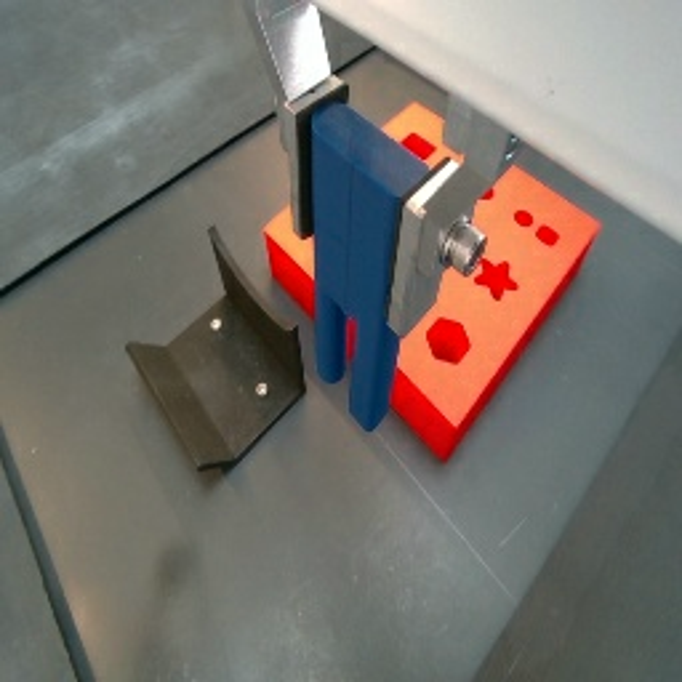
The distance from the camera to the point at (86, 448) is 0.362 meters.
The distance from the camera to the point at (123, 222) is 0.490 meters.
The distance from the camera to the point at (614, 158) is 0.060 meters.
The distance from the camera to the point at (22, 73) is 0.447 meters.
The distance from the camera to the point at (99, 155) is 0.479 meters.
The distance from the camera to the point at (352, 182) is 0.119 meters.
